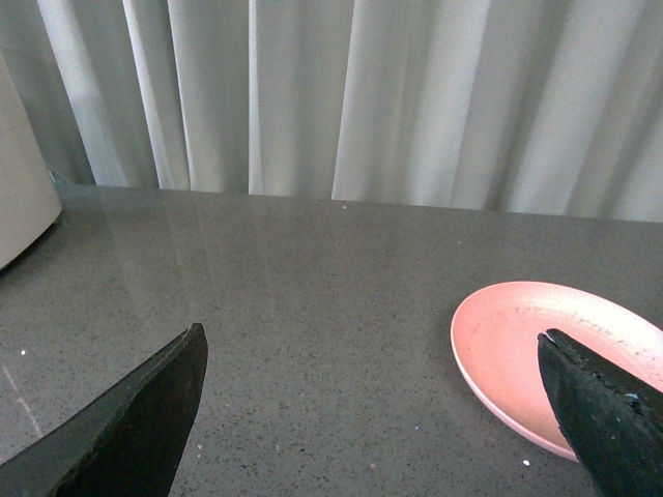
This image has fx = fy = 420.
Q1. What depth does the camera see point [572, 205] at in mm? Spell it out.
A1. Seven hundred seven millimetres.

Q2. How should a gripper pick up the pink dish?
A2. Grip it gently by its raised rim and keep it level while lifting.

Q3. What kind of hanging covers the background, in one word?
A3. Curtain

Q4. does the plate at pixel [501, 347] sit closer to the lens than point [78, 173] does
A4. Yes.

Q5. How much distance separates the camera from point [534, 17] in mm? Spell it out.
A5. Five hundred fifty-seven millimetres.

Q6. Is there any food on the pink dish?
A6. No, the pink dish is empty.

